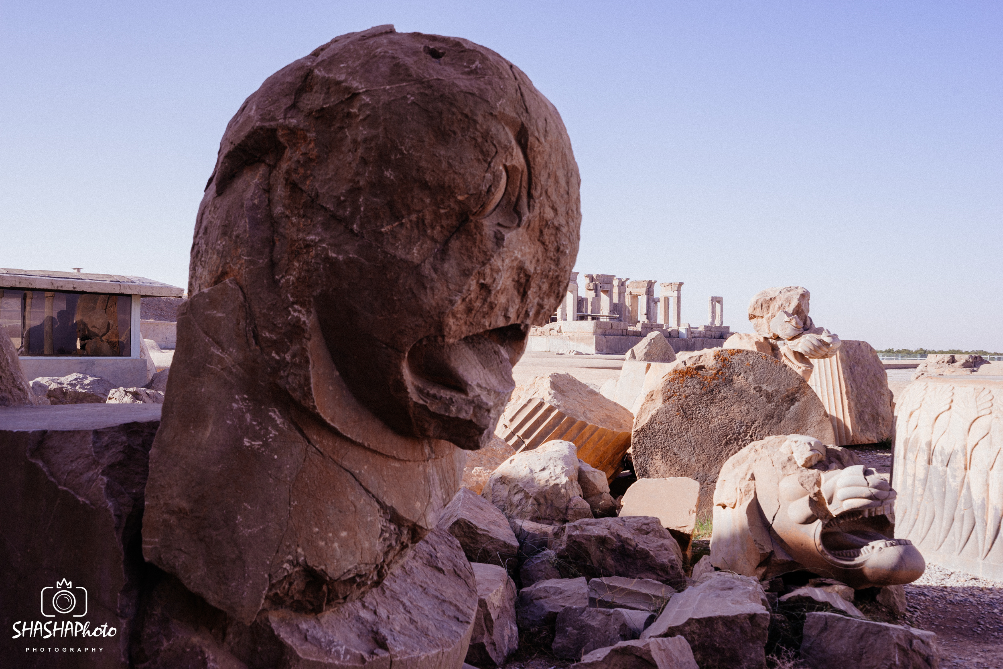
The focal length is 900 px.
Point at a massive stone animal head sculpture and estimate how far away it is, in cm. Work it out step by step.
Pixel: (352, 315)
Edges: (228, 612), (468, 42)
Apparent size = sqrt((468 - 228)**2 + (612 - 42)**2) = 618 px
Actual size ~ 217.6 cm
Distance from the camera = focal length * actual size / apparent size = 900 * 217.6 / 618 = 316.9 cm
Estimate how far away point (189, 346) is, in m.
3.214
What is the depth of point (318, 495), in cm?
321.0
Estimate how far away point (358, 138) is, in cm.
308.7
